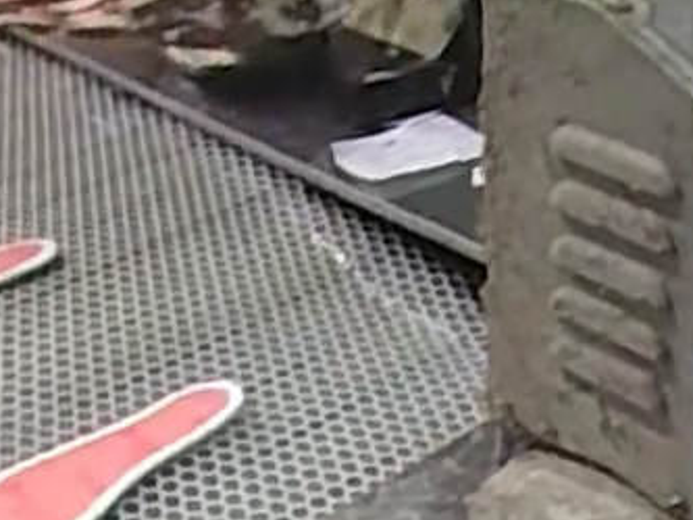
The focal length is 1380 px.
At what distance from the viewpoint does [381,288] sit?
1100 millimetres

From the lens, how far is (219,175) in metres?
1.254

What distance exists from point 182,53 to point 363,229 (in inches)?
11.66

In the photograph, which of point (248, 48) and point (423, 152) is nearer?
point (423, 152)

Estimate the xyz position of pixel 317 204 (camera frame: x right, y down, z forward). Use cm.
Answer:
(-2.5, -4.8, 119.4)

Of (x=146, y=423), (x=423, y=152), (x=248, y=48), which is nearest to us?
(x=146, y=423)

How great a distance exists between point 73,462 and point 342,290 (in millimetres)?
280

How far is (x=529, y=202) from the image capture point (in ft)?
1.780

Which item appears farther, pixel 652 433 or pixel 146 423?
pixel 146 423

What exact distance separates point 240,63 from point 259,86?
0.097 ft

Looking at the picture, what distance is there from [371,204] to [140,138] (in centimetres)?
26.3

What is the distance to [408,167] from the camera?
3.788ft

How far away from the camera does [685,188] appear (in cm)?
47.2

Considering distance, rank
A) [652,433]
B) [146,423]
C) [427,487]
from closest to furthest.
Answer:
[652,433] < [427,487] < [146,423]

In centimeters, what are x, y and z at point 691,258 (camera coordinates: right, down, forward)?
(12.1, 0.0, 48.0)

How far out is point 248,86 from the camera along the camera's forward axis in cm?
135.4

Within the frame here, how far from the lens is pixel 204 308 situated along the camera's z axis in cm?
108.5

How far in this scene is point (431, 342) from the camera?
41.14 inches

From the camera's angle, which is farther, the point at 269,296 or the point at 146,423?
the point at 269,296

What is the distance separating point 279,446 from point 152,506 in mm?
105

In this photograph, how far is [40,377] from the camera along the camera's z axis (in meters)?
1.062

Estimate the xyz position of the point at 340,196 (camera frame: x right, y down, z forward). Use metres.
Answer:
(-0.005, -0.055, 1.189)

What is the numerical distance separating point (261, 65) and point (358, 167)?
0.743 feet
